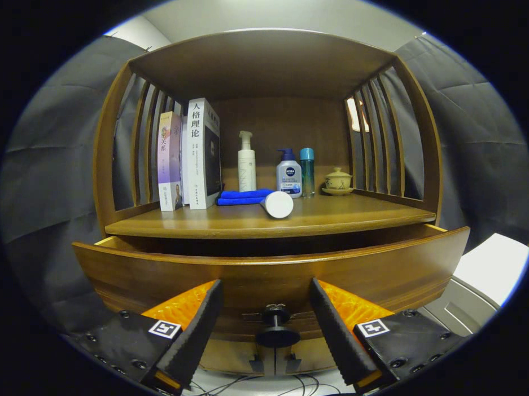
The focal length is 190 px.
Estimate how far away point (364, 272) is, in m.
0.141
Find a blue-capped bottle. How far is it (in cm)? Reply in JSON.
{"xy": [289, 173], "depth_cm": 42.7}
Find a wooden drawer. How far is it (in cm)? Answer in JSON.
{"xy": [270, 270], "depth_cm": 13.8}
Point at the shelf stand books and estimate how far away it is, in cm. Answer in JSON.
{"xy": [189, 161], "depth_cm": 32.1}
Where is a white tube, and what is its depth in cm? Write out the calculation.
Position in the image: (278, 204)
Edge pixels: (268, 194), (289, 215)
Apparent span = √((289 - 268)² + (215 - 194)²) = 30 px
Real span ≈ 4.0 cm
Depth = focal length × real span / apparent span = 190 × 4.0 / 30 = 25.3 cm
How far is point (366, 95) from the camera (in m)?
0.350
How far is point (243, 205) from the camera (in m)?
0.375
